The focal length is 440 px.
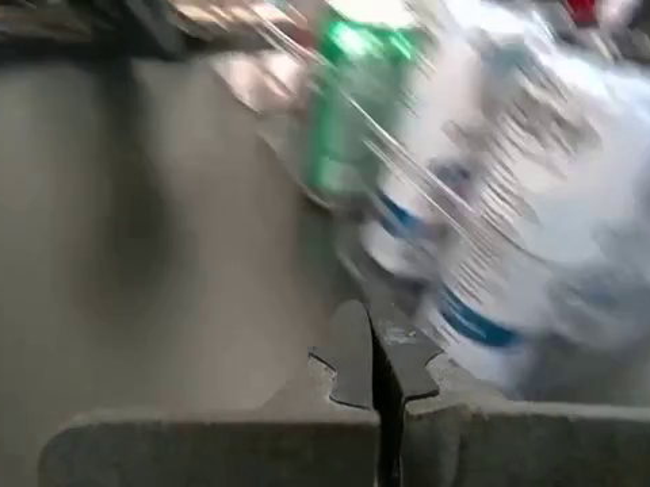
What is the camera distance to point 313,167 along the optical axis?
0.977 feet

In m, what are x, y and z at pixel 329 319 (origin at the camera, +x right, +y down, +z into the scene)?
(0.002, 0.043, 0.246)

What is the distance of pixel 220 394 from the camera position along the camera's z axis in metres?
0.204

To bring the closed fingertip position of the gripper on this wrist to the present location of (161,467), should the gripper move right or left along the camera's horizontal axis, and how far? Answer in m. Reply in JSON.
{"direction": "left", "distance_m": 0.020}

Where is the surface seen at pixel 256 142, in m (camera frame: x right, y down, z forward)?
(-0.060, -0.088, 0.381)

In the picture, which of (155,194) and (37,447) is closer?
(37,447)

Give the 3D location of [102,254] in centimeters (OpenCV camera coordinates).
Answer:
(-13.6, 0.7, 26.3)

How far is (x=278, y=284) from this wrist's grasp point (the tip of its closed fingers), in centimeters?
15.6

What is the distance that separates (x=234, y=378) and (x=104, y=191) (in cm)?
18.0

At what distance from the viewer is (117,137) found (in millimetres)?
358

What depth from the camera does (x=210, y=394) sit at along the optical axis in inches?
8.03

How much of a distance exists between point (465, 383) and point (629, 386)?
0.748ft

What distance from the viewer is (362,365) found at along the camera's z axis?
2.81 inches

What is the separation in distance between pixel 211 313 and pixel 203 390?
0.153 ft

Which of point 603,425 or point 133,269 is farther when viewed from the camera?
point 133,269

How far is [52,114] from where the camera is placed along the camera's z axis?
373mm

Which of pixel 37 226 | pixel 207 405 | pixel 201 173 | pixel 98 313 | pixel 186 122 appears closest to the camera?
pixel 207 405

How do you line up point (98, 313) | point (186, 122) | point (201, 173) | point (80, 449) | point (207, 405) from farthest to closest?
point (186, 122) → point (201, 173) → point (98, 313) → point (207, 405) → point (80, 449)

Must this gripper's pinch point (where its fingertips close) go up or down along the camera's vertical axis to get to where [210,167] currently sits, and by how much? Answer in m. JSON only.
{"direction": "up", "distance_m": 0.079}

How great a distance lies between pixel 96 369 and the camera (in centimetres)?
20.6

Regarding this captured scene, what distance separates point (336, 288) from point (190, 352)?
92 mm

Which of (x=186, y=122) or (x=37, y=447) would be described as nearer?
(x=37, y=447)

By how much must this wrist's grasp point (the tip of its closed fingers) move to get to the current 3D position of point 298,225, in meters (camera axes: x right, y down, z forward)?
(-0.026, -0.031, 0.196)

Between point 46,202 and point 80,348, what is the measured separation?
0.130m

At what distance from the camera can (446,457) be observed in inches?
1.98

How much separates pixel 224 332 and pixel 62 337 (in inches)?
3.17

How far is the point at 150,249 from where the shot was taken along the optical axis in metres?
0.271
